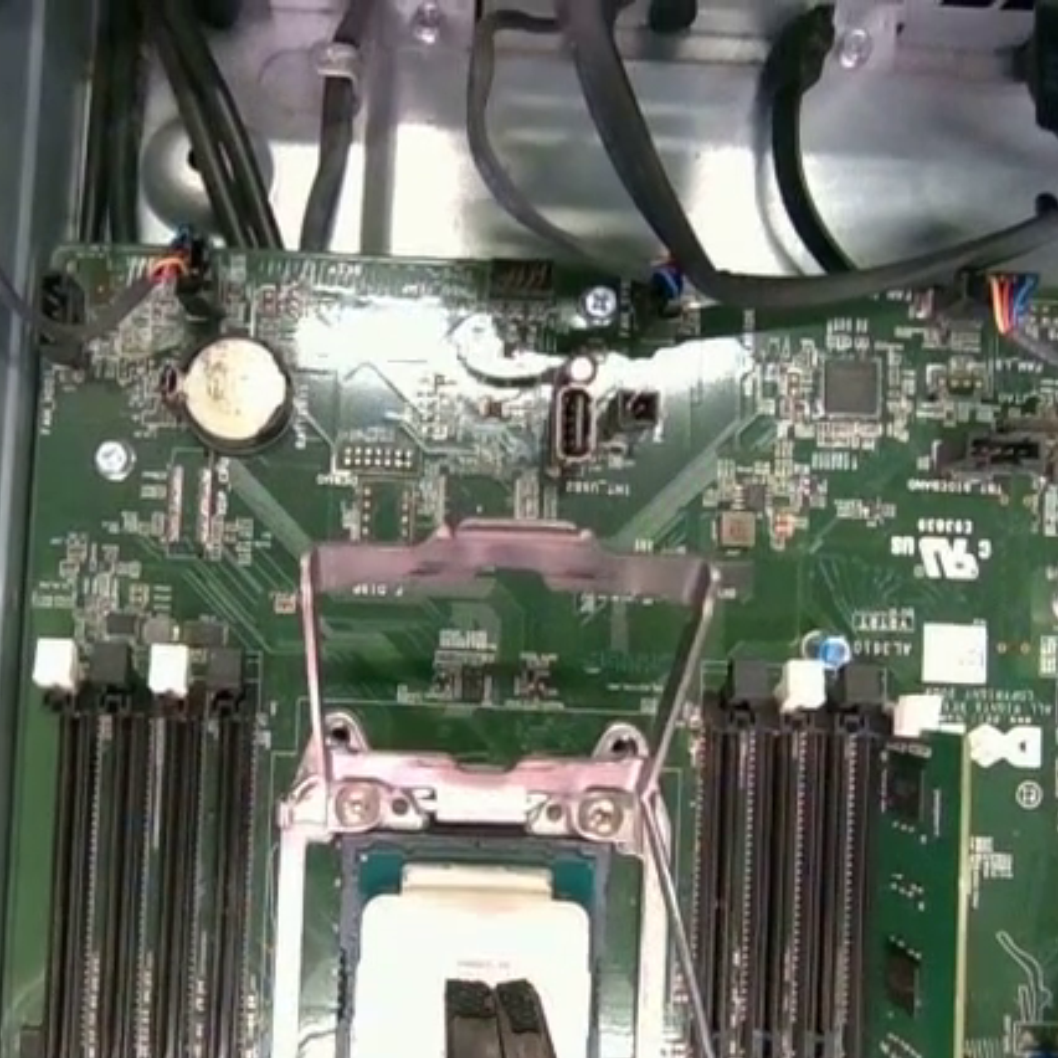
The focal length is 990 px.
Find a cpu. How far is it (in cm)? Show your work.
Position in the image: (463, 954)
Edges: (356, 977), (592, 977)
Size in the image = 592 - 356 = 236 px
Real size: about 4.4 cm
Depth = focal length * real size / size in the image = 990 * 4.4 / 236 = 18.5 cm
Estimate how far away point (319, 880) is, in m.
0.189
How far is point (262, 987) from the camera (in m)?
0.188
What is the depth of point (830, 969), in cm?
18.8
